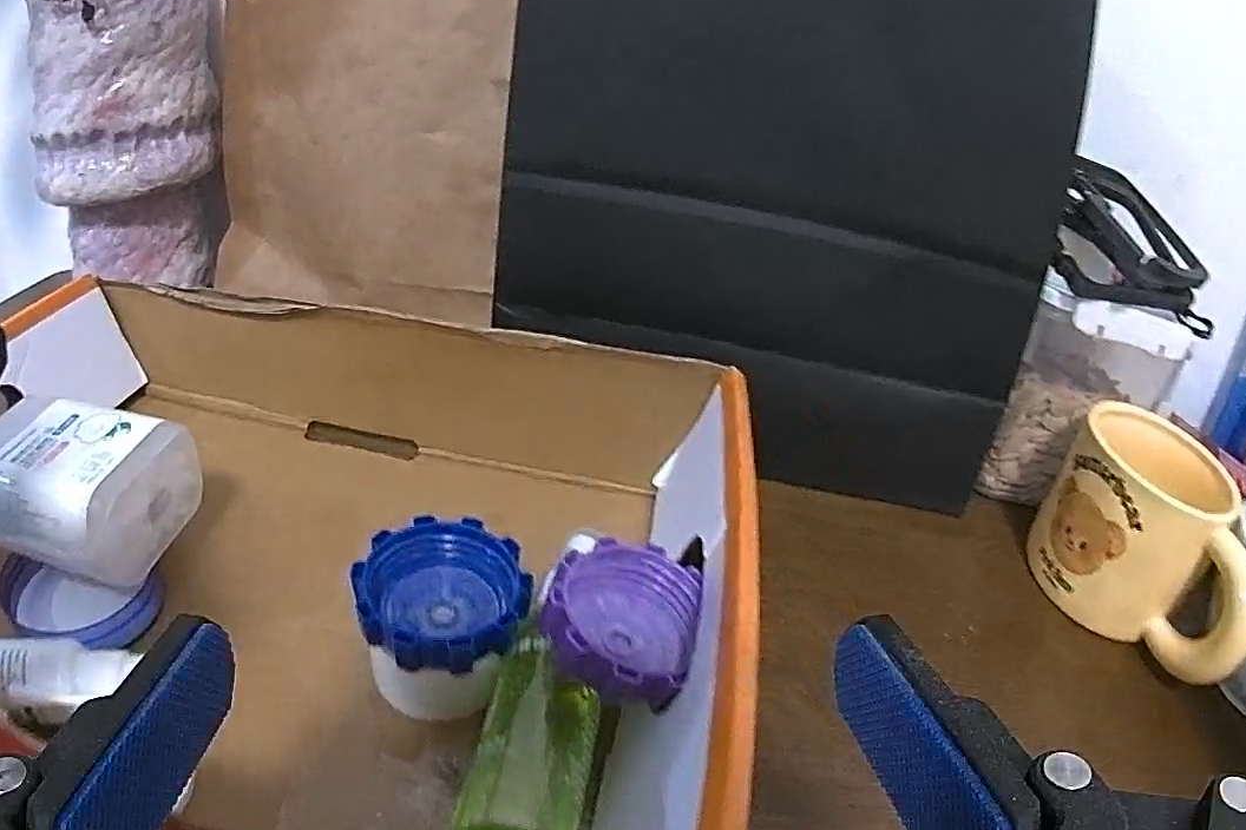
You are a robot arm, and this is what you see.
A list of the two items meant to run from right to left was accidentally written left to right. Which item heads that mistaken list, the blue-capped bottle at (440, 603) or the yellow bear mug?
the blue-capped bottle
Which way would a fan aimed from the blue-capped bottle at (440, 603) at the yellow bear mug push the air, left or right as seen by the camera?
right
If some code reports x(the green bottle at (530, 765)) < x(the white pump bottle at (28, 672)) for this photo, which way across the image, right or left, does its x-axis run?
left
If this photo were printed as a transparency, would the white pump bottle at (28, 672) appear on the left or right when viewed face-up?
left
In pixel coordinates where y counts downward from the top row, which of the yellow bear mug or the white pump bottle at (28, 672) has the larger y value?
the white pump bottle
